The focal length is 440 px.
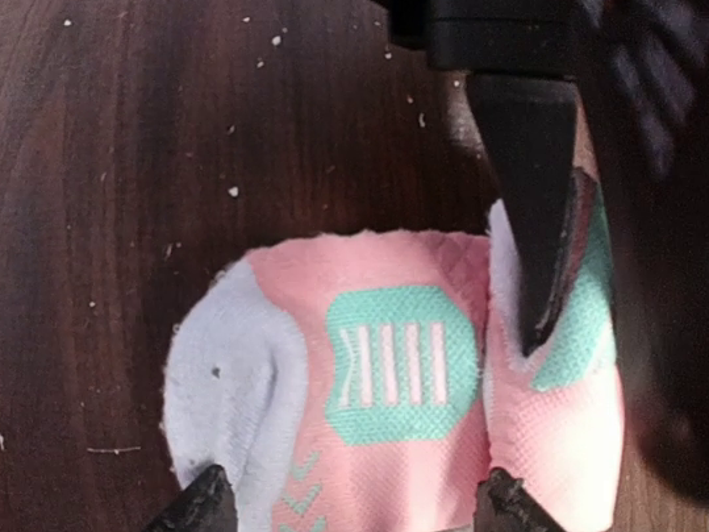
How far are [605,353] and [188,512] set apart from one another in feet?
0.33

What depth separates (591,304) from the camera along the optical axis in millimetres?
97

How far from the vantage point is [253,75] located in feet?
0.47

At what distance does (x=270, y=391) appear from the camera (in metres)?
0.10

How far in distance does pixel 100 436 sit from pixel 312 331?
77 mm

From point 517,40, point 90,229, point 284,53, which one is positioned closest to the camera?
point 517,40

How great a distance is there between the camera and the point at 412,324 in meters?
0.12

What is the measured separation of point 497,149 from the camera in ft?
0.25

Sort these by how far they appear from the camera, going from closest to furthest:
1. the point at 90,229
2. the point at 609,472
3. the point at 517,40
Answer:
the point at 517,40, the point at 609,472, the point at 90,229

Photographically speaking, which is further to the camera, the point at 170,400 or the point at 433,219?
the point at 433,219

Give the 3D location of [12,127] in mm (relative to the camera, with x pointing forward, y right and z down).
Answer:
(125, -127, -51)

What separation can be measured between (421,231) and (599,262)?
0.06 meters

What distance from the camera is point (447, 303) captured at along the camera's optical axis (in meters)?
0.12

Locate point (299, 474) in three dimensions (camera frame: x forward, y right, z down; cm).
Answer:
(10.6, -1.4, 5.4)

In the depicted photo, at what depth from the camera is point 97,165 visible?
129mm

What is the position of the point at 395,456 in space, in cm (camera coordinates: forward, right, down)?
(11.2, 1.1, 5.1)

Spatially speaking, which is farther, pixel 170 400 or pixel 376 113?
pixel 376 113

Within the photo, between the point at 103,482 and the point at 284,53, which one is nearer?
the point at 103,482

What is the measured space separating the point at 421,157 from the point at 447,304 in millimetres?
56

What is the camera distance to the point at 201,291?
0.13m

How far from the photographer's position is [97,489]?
111mm

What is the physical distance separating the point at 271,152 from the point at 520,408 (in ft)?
0.35

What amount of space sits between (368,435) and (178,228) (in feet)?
0.27
